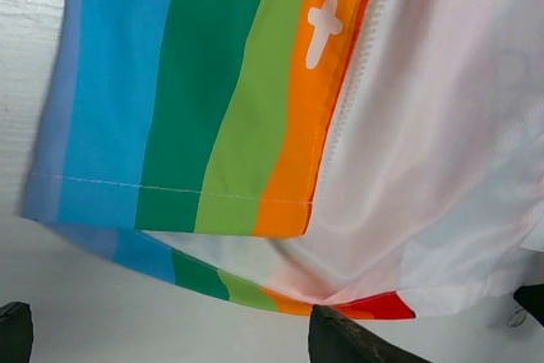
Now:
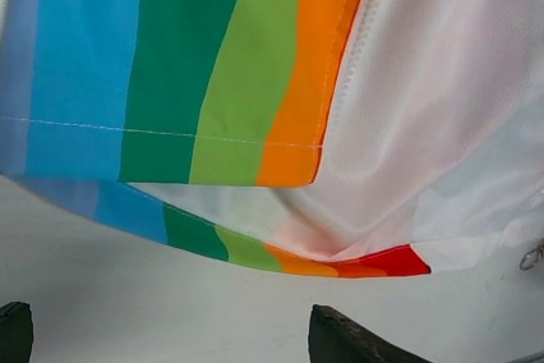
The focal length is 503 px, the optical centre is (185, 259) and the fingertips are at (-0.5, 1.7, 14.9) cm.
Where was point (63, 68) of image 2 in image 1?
[92, 136]
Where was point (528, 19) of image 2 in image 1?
[492, 99]
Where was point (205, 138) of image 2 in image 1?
[209, 194]
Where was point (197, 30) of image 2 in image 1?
[203, 106]
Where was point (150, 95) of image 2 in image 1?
[162, 158]
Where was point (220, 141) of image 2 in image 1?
[222, 197]
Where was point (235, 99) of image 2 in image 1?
[235, 162]
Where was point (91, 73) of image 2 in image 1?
[114, 141]
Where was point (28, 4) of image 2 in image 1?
[67, 87]
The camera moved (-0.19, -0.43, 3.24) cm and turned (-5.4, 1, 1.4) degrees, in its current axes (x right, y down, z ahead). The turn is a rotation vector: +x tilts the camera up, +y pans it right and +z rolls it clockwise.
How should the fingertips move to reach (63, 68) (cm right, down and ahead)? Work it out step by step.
In image 1: (92, 136)
Lens distortion: small, but the point shifts too little to triangulate reliably
Depth ≈ 17.3 cm
Right of the camera = (x - centre x) * depth / focal length = (63 - 185) * 17.3 / 503 = -4.2 cm
Down from the camera = (y - centre y) * depth / focal length = (68 - 259) * 17.3 / 503 = -6.6 cm
From the fingertips = (right, down, depth) - fingertips = (-4.2, -6.6, 17.3) - (-0.5, 1.7, 14.9) = (-3.7, -8.3, 2.4) cm
Would the fingertips close on that exact spot? no
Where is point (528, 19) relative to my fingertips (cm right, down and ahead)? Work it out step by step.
In image 1: (492, 99)
Lens distortion: small
Without the rotation = (492, 99) rotated by (5.4, -1, -1.4) degrees = (486, 39)
Shift in x = 486 - 528 = -42 px
Pixels from centre = 486 - 185 = 301 px
Depth = (focal length * move right - pixels from centre * move ahead) / shift = (503 * (-0.19) - 301 * 3.24) / (-42) = (-95.57 - 975.24) / (-42) = -1070.81 / (-42) = 25.5 cm
Right of the camera ≈ 17.6 cm
Down from the camera ≈ -12.3 cm
From the fingertips = (right, down, depth) - fingertips = (17.6, -12.3, 25.5) - (-0.5, 1.7, 14.9) = (18.1, -14.0, 10.6) cm
Would the fingertips close on that exact spot? no
